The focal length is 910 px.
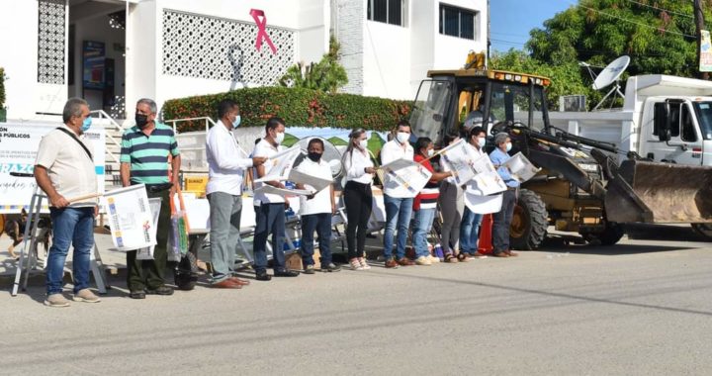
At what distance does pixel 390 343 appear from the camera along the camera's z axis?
6902 mm

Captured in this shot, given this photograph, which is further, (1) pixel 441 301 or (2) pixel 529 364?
(1) pixel 441 301

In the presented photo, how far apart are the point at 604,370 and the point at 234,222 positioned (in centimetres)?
537

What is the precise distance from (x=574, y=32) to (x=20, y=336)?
33912 millimetres

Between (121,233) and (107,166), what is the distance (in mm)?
12037

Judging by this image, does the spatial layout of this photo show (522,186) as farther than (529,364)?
Yes

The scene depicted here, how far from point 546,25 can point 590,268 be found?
96.5 ft

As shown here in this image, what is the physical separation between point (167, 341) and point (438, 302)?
303cm

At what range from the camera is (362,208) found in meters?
11.8

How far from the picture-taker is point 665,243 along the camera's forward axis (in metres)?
16.5

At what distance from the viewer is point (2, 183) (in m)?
11.0

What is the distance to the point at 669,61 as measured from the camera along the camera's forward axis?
35625 mm

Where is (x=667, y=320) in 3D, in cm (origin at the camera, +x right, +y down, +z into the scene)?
(272, 115, 796)

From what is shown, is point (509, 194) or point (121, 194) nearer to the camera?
point (121, 194)

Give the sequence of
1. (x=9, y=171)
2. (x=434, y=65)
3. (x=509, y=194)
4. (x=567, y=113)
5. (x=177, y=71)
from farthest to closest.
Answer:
(x=434, y=65)
(x=177, y=71)
(x=567, y=113)
(x=509, y=194)
(x=9, y=171)

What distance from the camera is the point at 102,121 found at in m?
22.6

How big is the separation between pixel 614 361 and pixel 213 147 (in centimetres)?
514

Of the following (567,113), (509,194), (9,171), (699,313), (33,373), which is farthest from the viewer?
(567,113)

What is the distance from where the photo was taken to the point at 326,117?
80.8 feet

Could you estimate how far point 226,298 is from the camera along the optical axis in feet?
30.7

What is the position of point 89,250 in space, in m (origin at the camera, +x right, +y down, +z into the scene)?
(-2.61, 0.61, 8.94)

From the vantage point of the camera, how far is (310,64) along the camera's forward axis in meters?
27.0

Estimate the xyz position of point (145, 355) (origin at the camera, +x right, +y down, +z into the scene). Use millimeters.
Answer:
(-1491, 1190, 6480)
